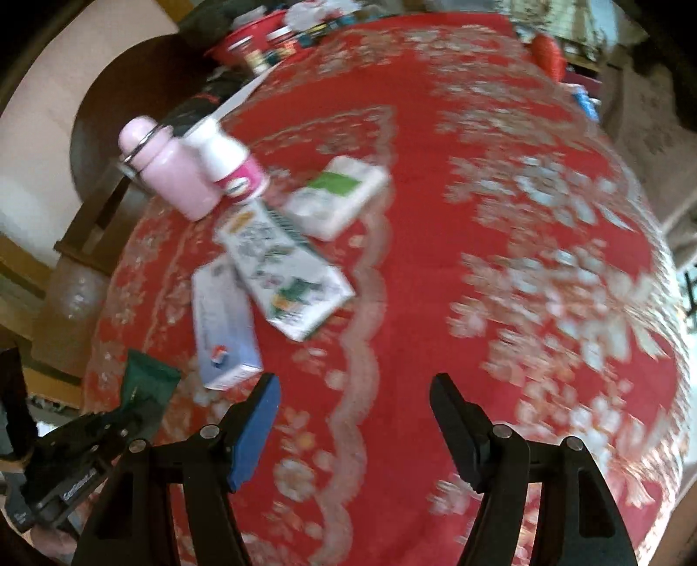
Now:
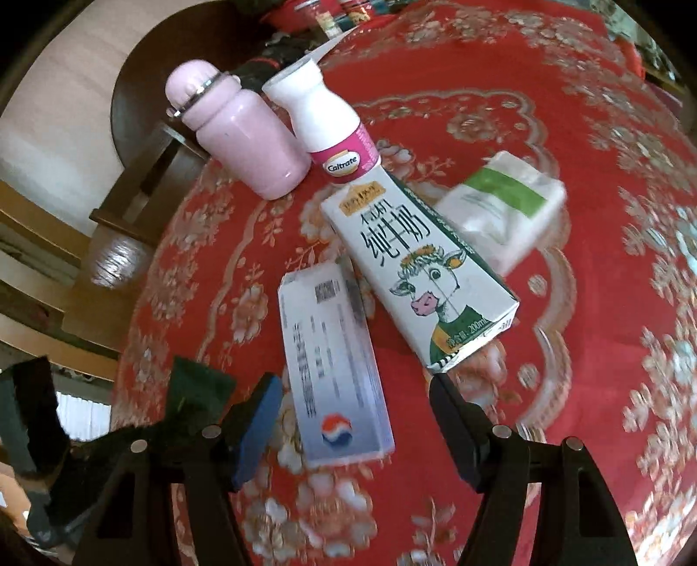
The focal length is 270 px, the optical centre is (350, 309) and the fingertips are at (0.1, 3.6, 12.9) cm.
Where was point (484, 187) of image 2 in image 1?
[317, 185]
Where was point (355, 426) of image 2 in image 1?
[230, 349]
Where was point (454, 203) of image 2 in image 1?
[296, 201]
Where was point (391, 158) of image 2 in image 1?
[276, 177]
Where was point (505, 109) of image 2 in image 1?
[367, 122]
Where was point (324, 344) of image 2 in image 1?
[215, 304]
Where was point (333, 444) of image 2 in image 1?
[218, 365]
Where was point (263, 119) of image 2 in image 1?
[186, 160]
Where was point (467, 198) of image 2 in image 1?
[303, 195]
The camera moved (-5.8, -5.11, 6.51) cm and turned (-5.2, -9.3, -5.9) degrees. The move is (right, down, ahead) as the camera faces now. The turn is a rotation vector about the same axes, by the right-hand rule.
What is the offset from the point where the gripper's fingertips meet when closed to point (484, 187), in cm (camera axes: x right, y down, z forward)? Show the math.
Match in image 1: (317, 185)
Lens distortion: too large to triangulate
Depth by eye ≈ 12.7 cm
Right of the camera ≈ 7.5 cm
Down from the camera ≈ -6.9 cm
Offset = (right, down, depth) - fingertips = (7.5, -6.9, 12.7) - (0.1, 3.6, 12.9) = (7.4, -10.5, -0.2) cm
Between the fingers? no
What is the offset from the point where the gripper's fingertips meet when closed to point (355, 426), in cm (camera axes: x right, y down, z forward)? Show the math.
Match in image 1: (230, 349)
Lens distortion: small
Corrected for the turn = (230, 349) rotated by (5.2, 9.3, 5.9) degrees = (278, 313)
Disparity in y = 313 - 426 = -113 px
Pixels from centre = 313 - 309 = 4 px
Depth = (focal length · move down - pixels from centre · move ahead) / disparity = (270 · (-5.11) - 4 · 6.51) / (-113) = (-1379.7 - 26.04) / (-113) = -1405.74 / (-113) = 12.4 cm
Right of the camera ≈ 0.2 cm
Down from the camera ≈ 5.8 cm
Offset = (right, down, depth) - fingertips = (0.2, 5.8, 12.4) - (0.1, 3.6, 12.9) = (0.1, 2.2, -0.5) cm
Between the fingers? no
